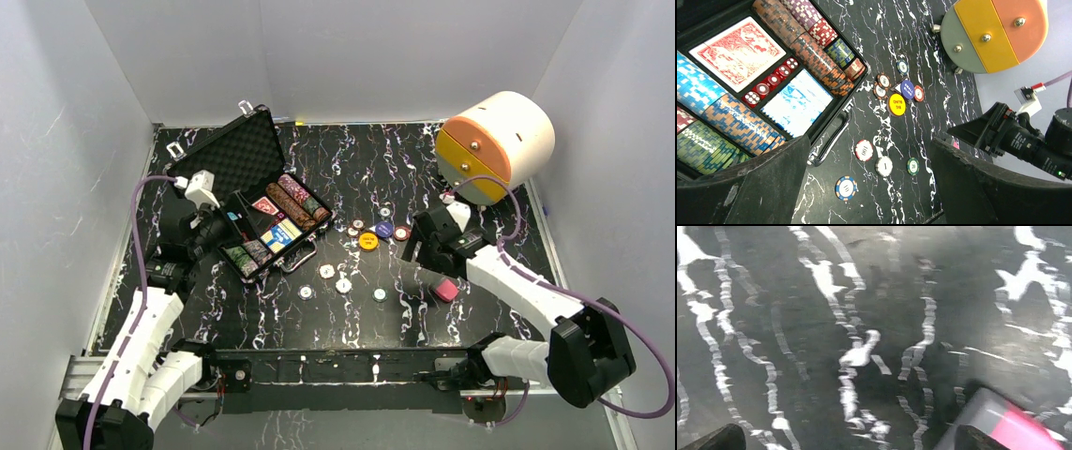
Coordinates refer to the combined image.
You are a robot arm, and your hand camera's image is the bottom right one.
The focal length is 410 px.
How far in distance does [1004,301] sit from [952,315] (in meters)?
0.02

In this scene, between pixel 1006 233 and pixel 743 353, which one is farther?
pixel 743 353

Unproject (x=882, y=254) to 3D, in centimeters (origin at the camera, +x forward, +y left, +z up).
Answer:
(19.2, -0.4, 3.7)

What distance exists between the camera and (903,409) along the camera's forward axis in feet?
0.68

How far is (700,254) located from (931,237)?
4.34 inches

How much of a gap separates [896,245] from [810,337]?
2.35 inches

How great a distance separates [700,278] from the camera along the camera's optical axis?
0.670 feet

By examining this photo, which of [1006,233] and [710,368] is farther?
[710,368]

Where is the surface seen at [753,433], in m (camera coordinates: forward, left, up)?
(0.218, 0.066, -0.052)

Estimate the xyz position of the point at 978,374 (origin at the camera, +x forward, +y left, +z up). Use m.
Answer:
(0.198, -0.050, -0.018)

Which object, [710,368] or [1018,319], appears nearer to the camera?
[1018,319]

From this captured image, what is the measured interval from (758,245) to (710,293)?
0.03 m

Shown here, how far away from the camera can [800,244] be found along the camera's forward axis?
19.5cm

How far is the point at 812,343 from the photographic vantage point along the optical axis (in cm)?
20.4

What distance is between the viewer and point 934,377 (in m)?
0.20

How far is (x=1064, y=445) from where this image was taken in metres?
0.20

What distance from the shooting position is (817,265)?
0.645 feet

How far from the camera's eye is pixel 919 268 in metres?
0.19

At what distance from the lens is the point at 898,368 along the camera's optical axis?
0.662 feet

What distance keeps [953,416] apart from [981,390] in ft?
0.07

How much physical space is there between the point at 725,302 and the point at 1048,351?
0.16 meters
